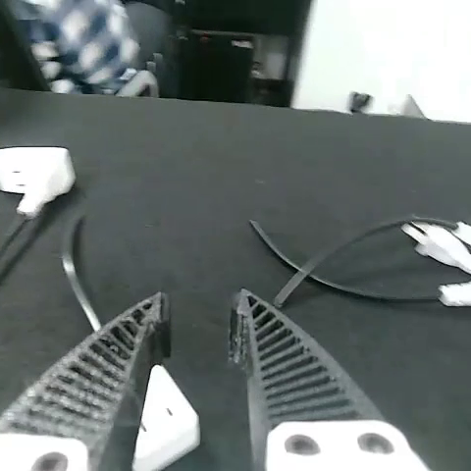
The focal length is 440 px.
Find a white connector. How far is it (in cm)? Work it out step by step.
Pixel: (36, 172)
Opposite edges: (6, 191), (60, 147)
Size in the image = sqrt((60 - 6)^2 + (191 - 147)^2) = 70 px
Actual size: about 4.7 cm
Depth = focal length * actual size / size in the image = 440 * 4.7 / 70 = 29.5 cm
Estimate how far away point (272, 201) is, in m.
0.29
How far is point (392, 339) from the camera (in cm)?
22.3
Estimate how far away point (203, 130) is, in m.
0.35
